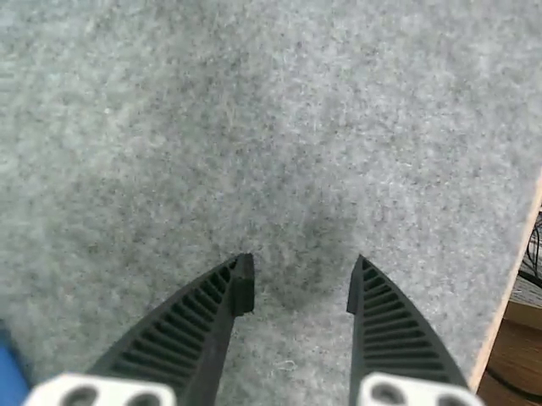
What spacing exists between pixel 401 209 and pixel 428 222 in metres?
0.011

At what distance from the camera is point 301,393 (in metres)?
0.134

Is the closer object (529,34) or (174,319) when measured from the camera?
(174,319)

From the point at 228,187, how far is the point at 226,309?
1.80 inches

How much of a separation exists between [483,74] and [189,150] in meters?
0.116

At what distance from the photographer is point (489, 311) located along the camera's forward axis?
5.48 inches

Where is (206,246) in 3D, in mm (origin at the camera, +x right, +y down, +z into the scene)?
(-26, 15, 135)

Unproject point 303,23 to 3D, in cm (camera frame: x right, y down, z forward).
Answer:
(0.9, -6.9, 14.6)

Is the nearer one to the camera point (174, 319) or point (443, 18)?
point (174, 319)

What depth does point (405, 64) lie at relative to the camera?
0.147m

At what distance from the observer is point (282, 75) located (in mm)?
143

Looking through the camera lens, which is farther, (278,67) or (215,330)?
(278,67)

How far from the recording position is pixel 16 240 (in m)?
0.133

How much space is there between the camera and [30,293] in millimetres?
132

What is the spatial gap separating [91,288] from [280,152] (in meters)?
0.082

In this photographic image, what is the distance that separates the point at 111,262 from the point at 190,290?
4.4 centimetres

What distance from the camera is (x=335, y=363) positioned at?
5.34 inches

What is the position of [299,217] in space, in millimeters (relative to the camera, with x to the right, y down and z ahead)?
(7, 5, 138)

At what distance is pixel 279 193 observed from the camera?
138 millimetres

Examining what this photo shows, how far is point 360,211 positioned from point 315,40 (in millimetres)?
67

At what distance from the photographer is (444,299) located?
0.139 meters
